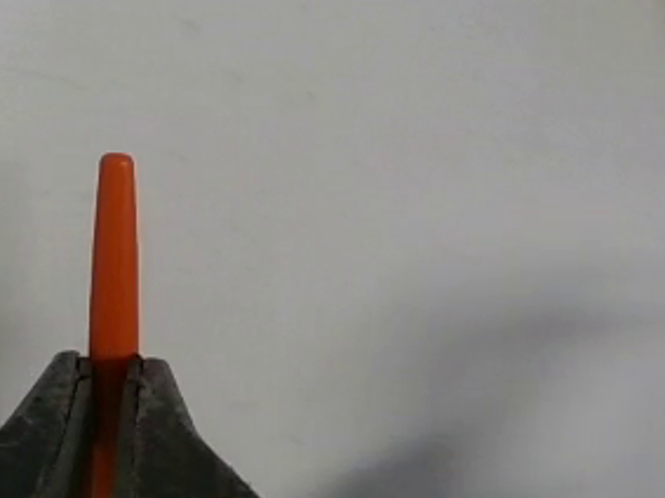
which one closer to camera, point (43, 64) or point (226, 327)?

Point (43, 64)

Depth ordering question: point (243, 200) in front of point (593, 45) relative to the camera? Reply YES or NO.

YES

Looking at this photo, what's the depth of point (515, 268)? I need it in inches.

Roughly 12 inches

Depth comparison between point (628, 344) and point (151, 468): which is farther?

Point (628, 344)

